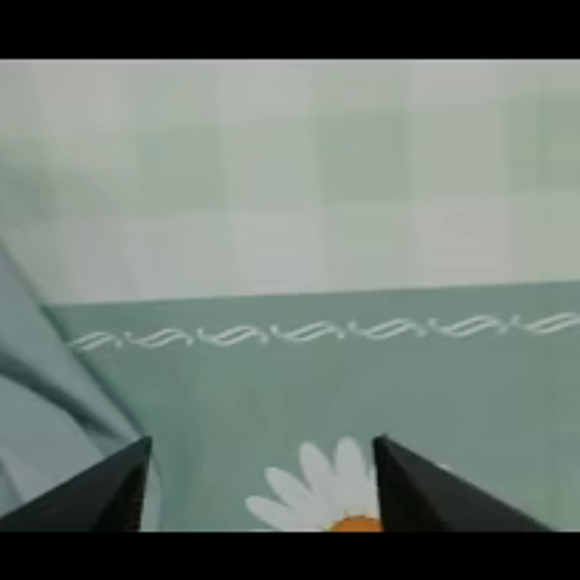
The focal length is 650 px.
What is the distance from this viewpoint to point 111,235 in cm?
31.0

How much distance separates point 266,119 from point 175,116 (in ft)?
0.136

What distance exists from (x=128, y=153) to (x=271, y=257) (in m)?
0.083

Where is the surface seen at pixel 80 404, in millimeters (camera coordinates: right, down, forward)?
(-109, 59, 327)

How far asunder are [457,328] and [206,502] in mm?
155

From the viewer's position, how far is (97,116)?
0.300 metres

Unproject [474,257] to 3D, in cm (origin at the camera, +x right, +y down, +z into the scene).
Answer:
(8.5, -1.5, 30.5)

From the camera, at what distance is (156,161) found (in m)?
0.303

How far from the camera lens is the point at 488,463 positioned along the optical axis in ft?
1.064

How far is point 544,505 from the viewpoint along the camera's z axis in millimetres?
328

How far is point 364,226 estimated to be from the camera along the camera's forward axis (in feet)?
1.000

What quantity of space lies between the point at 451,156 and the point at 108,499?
0.718 ft

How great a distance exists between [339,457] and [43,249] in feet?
0.590

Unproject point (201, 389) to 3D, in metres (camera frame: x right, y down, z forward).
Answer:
(-0.045, 0.051, 0.323)

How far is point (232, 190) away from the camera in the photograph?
0.304 m

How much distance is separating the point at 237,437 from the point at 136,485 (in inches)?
6.20

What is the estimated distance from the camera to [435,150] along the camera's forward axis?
0.298 metres

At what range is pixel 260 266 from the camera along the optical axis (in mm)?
310
